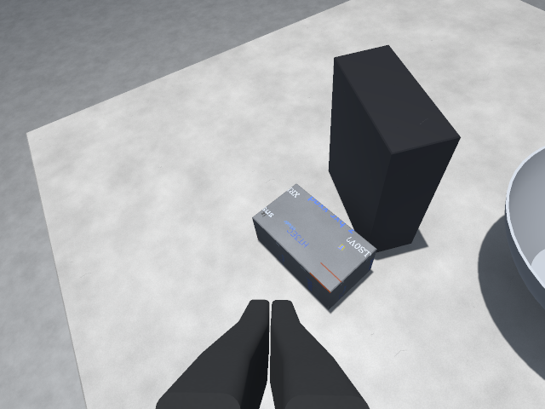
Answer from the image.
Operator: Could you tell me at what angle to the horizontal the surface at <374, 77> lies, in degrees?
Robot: Roughly 0 deg
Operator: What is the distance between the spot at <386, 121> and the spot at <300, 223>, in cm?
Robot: Roughly 12 centimeters
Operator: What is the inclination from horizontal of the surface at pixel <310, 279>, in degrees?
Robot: Roughly 89 deg
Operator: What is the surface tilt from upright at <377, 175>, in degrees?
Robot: Roughly 0 deg
